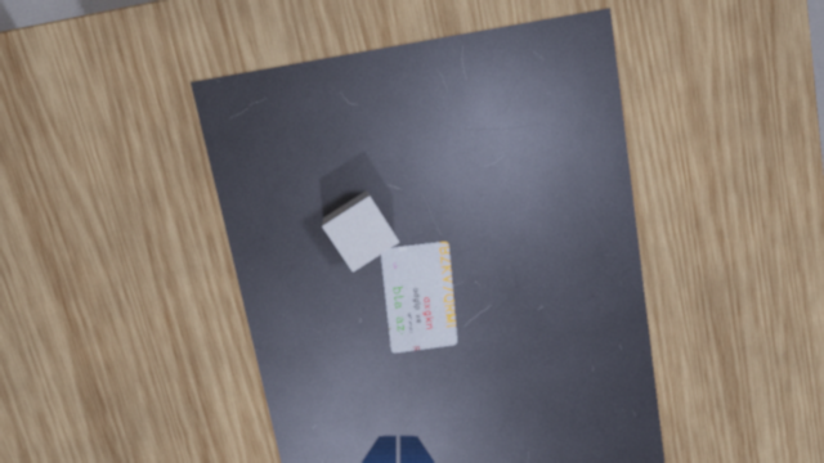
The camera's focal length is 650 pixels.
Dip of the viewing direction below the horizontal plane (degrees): 78
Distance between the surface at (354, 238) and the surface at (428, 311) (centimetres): 9.8
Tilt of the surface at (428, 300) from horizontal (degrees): 0
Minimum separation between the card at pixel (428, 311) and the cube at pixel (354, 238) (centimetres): 0.6
